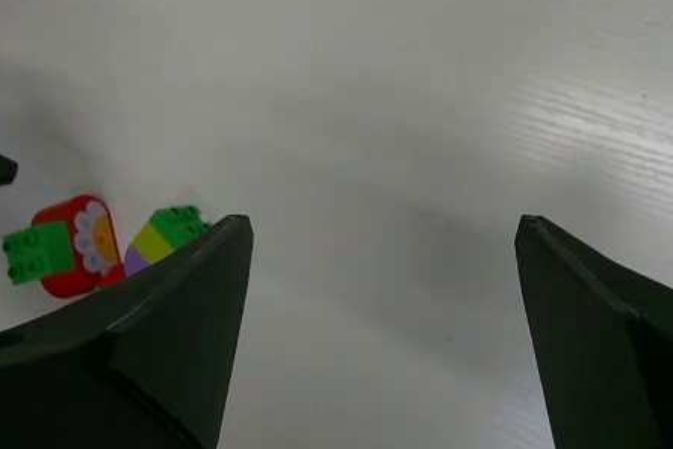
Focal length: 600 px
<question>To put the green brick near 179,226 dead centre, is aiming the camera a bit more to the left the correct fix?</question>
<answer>yes</answer>
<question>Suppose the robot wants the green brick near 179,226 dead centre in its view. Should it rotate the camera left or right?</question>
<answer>left</answer>
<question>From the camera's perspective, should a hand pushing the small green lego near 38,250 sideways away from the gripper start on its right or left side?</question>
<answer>right</answer>
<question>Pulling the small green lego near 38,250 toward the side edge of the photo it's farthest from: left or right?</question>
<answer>right</answer>
